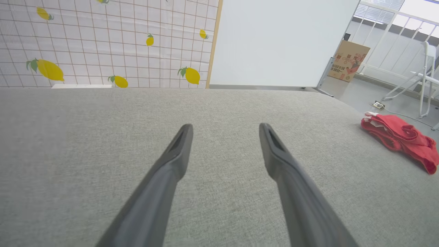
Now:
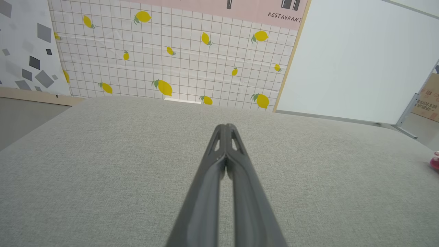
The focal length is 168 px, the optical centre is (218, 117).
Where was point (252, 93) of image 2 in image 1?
[179, 67]
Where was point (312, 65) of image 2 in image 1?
[241, 32]
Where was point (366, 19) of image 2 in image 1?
out of view
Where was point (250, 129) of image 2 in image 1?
[151, 119]
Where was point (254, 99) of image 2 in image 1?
[182, 75]
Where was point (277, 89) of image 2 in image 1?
[206, 60]
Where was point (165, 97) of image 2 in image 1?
[54, 84]
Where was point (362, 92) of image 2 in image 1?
[287, 59]
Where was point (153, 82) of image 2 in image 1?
[29, 63]
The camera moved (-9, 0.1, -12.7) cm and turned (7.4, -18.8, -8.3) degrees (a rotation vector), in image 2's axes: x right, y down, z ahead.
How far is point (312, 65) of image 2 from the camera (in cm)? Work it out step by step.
Same point in image 1: (241, 32)
Lens distortion: small
With the camera's turn undone = (241, 32) rotated by (-7.4, 18.8, 8.3) degrees = (311, 58)
Disparity in y = 58 - 65 = -7 px, too small to triangulate
Estimated depth ~ 108.7 cm
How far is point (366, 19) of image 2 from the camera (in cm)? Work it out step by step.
Same point in image 1: out of view, so can't triangulate
Estimated depth ~ 95.8 cm
